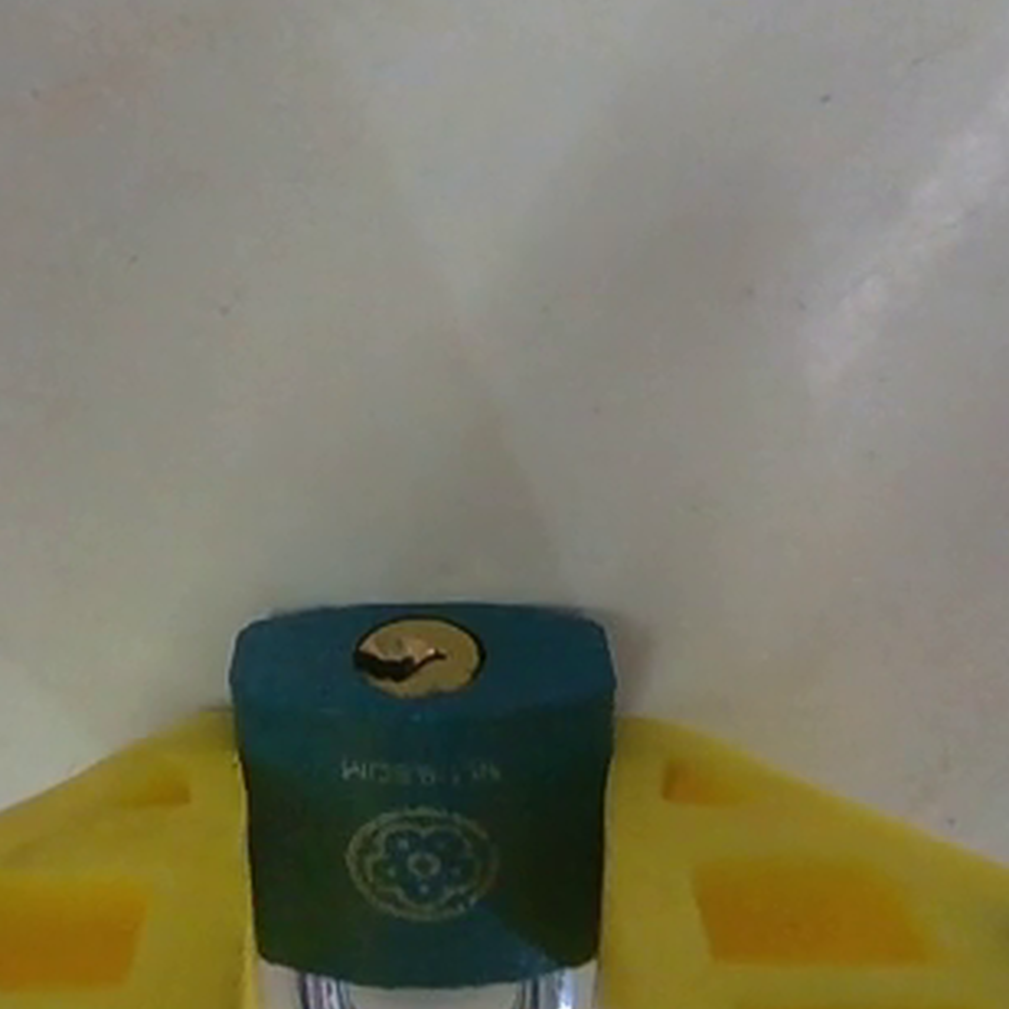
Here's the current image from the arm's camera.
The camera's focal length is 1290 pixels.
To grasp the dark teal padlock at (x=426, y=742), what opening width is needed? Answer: Around 0.9 inches.
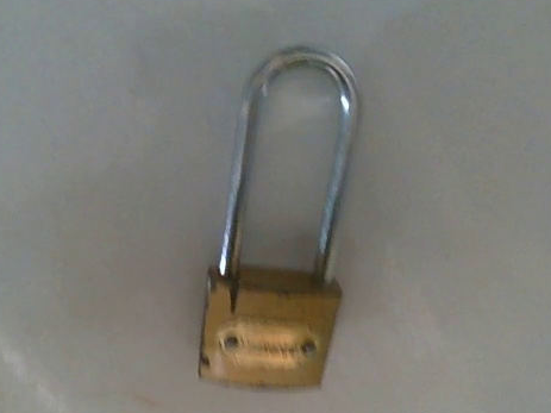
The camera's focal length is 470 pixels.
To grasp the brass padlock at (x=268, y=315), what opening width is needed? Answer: Around 1.0 inches.
